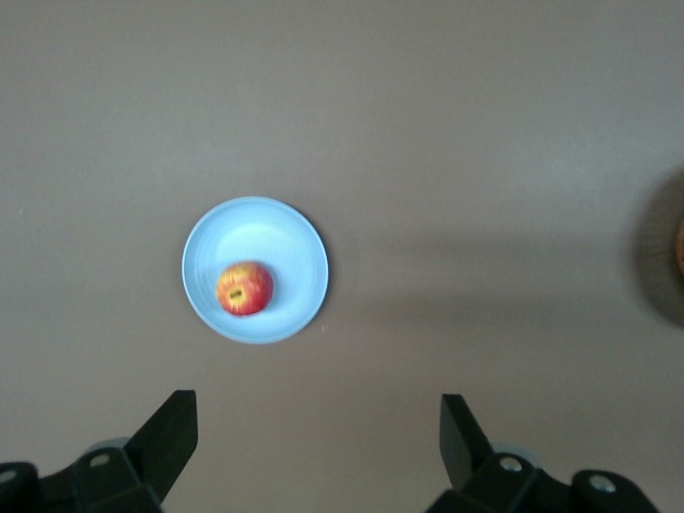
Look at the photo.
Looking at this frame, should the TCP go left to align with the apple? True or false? true
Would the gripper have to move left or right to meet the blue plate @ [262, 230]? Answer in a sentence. The side of the gripper that the blue plate is on is the left.
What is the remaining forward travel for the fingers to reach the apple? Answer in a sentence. Looking down the gripper's axis, the fingertips are behind the apple by 14.3 inches.
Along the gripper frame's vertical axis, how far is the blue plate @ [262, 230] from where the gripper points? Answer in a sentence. The up/down move of the end effector in its own frame that lines it up with the blue plate @ [262, 230] is 2.7 inches up.
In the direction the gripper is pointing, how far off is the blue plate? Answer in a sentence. Projected onto the approach axis, the distance from the fingertips to the blue plate comes to 16.4 inches.
